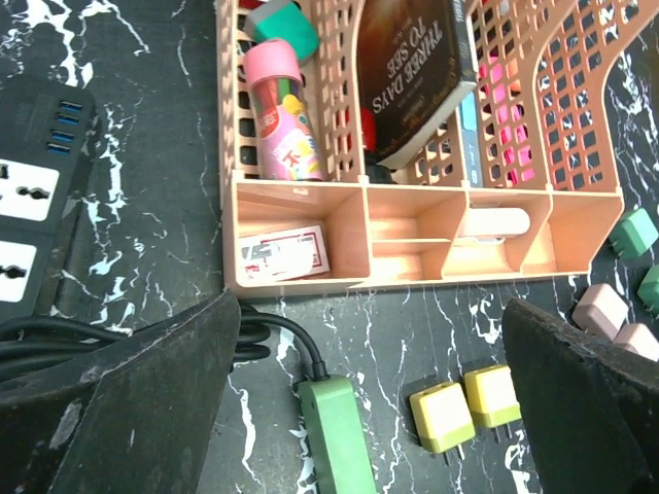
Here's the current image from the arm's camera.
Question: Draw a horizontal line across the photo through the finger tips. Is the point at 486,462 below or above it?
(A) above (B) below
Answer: (B)

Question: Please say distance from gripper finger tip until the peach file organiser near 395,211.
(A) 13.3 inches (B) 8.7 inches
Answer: (B)

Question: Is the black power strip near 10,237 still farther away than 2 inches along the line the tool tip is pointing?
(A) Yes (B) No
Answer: (A)

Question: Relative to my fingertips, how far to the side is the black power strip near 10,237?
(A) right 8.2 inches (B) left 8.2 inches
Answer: (B)

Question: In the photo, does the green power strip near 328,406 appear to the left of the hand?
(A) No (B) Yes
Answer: (B)

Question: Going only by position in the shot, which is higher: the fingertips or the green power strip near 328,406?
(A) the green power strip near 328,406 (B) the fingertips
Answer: (B)

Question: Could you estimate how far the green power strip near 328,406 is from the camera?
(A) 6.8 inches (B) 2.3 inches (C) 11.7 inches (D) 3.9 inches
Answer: (C)

